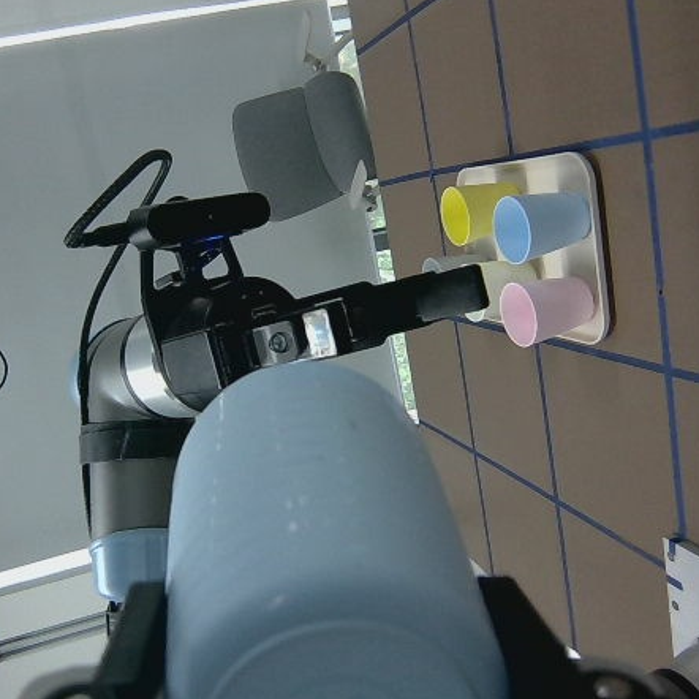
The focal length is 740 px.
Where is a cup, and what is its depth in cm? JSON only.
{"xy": [540, 310], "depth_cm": 81.2}
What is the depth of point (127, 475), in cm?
50.1
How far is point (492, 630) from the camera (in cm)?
12.9
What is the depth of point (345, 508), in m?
0.14
